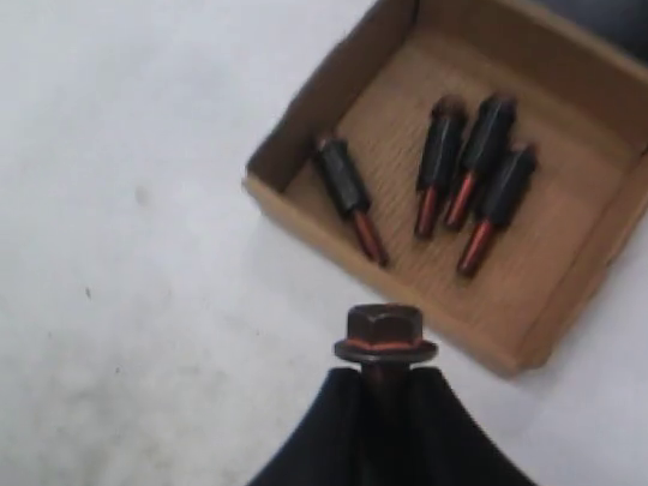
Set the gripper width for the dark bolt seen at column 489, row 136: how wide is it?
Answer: 1.8cm
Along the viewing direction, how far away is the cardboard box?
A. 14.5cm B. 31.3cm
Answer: B. 31.3cm
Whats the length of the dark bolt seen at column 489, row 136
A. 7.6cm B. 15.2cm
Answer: A. 7.6cm
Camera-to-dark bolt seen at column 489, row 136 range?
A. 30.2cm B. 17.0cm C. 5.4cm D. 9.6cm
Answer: A. 30.2cm
